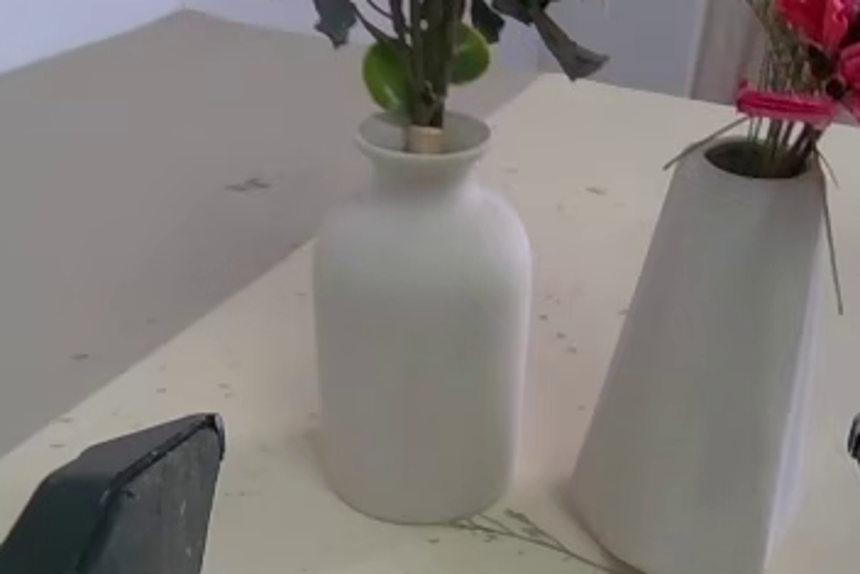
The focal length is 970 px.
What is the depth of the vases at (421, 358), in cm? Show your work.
True size ≈ 13.9 cm
Endpoints: (421, 135), (421, 523)
Size in pixels = 523 − 135 = 388 px
Distance = focal length × true size / size in pixels = 970 × 13.9 / 388 = 34.8 cm
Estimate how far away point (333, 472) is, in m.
0.367
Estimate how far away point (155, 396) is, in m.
0.425
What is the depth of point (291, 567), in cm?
34.2
